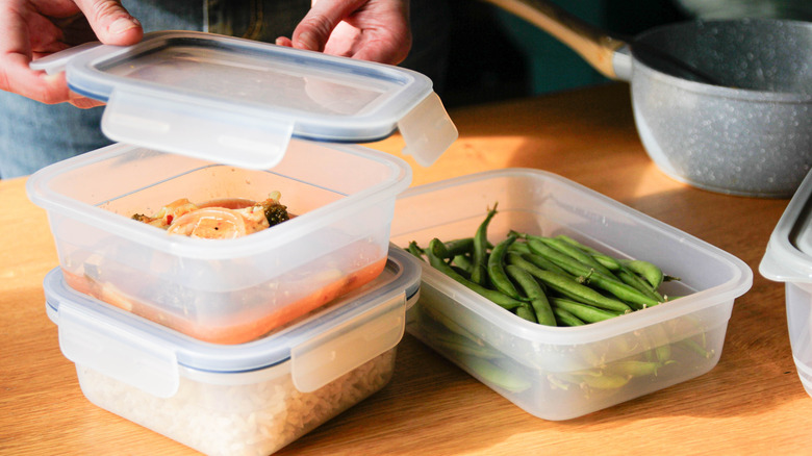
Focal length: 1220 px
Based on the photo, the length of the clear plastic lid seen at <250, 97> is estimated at 183 mm.
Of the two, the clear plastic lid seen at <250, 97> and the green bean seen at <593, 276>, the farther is the green bean.
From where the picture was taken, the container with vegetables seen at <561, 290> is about 625 mm away.
